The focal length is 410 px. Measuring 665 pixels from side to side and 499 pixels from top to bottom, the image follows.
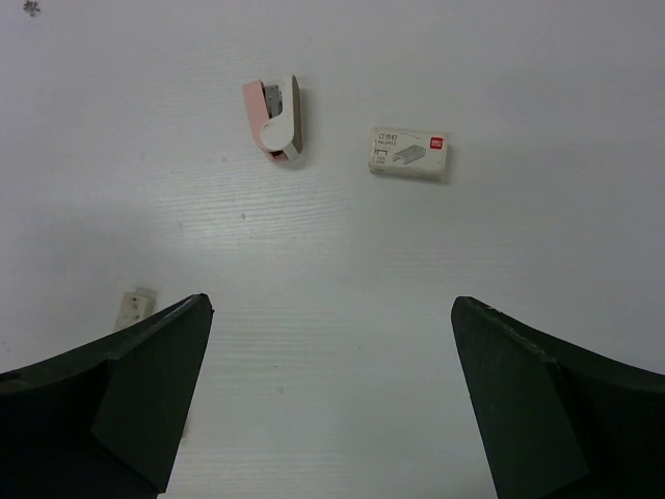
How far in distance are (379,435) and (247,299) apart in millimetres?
132

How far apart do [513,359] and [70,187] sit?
1.200 ft

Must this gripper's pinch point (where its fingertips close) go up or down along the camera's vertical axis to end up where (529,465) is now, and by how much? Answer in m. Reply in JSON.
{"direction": "down", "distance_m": 0.028}

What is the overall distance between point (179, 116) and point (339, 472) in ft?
0.98

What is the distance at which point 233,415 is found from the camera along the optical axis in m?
0.29

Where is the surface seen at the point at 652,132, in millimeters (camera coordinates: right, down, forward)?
(226, -81, 283)

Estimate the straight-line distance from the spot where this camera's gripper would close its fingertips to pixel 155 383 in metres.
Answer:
0.06

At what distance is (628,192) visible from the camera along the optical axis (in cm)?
27.8

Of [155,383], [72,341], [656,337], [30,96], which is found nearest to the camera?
[155,383]

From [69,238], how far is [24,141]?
0.341 feet

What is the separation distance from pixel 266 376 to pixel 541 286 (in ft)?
0.66

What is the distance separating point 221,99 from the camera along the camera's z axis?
33.5 cm

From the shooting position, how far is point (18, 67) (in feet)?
1.22

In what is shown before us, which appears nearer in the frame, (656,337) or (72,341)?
(656,337)

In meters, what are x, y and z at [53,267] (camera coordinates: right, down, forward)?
(-0.224, 0.016, 0.330)

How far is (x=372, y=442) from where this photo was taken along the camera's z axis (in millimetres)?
273

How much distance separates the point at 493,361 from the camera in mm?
110

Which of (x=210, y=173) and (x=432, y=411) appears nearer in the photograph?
(x=432, y=411)

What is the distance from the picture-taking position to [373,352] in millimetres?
284

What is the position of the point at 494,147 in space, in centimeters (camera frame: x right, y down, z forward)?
(12.0, -7.3, 29.7)

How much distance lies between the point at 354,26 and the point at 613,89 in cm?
19.9

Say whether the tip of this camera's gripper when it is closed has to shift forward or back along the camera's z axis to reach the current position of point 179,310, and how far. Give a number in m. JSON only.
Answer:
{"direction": "back", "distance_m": 0.023}

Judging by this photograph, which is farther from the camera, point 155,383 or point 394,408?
point 394,408

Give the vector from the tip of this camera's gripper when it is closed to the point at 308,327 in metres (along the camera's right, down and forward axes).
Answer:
(-0.015, 0.036, 0.144)

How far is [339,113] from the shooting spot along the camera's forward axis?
12.54 inches

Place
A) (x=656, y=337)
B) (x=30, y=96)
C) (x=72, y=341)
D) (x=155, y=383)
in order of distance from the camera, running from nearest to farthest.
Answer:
(x=155, y=383) < (x=656, y=337) < (x=72, y=341) < (x=30, y=96)

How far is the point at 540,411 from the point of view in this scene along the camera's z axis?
8.5 centimetres
